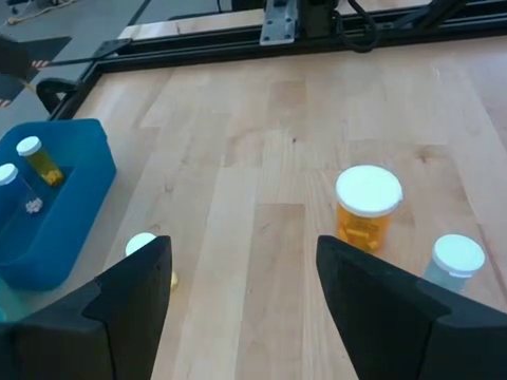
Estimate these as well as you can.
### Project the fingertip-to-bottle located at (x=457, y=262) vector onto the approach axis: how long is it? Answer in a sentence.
Measured along the approach axis, the fingertips are short of the bottle located at (x=457, y=262) by 8cm.

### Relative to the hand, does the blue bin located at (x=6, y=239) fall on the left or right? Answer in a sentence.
To line up with the blue bin located at (x=6, y=239), the gripper must shift left.

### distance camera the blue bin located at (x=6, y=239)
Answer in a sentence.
The distance between the lens and the blue bin located at (x=6, y=239) is 38cm.

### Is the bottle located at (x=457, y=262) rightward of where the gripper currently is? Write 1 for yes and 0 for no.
1

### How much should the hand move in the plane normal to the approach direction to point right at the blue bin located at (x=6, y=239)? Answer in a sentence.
Aligning the claw with the blue bin located at (x=6, y=239) in the tool frame takes 24cm to the left and 12cm down.

